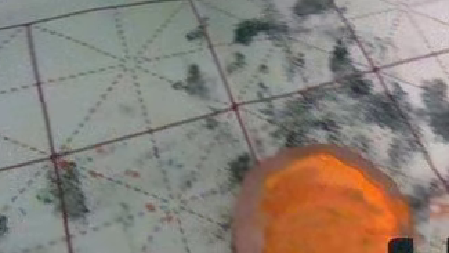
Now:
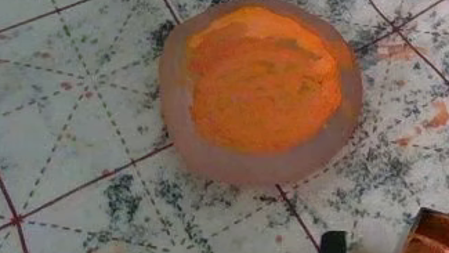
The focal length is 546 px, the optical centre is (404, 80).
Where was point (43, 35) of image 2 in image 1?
[135, 154]
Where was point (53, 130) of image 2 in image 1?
[133, 250]
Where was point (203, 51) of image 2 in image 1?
[278, 193]
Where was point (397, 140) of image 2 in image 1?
out of view
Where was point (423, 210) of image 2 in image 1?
out of view
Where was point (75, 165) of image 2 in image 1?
out of view
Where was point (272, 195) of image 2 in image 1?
out of view
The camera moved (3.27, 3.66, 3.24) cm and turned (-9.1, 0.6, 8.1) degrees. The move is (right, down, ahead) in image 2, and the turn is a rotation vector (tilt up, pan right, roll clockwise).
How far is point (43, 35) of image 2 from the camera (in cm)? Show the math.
In image 1: (135, 154)
Lens distortion: small
Corrected for the turn = (135, 154) rotated by (9.1, -0.6, -8.1) degrees = (139, 104)
Disparity in x = 139 - 43 = 96 px
Pixels from centre = 139 - 404 = -265 px
Depth = (focal length * move right - pixels from centre * move ahead) / disparity = (546 * 3.27 - (-265) * 3.24) / 96 = (1785.42 - (-858.6)) / 96 = 2644.02 / 96 = 27.5 cm
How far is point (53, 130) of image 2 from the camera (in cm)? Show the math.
In image 1: (133, 250)
Lens distortion: small
Corrected for the turn = (133, 250) rotated by (9.1, -0.6, -8.1) degrees = (157, 195)
Disparity in x = 157 - 53 = 104 px
Pixels from centre = 157 - 404 = -247 px
Depth = (focal length * move right - pixels from centre * move ahead) / disparity = (546 * 3.27 - (-247) * 3.24) / 104 = (1785.42 - (-800.28)) / 104 = 2585.7 / 104 = 24.9 cm
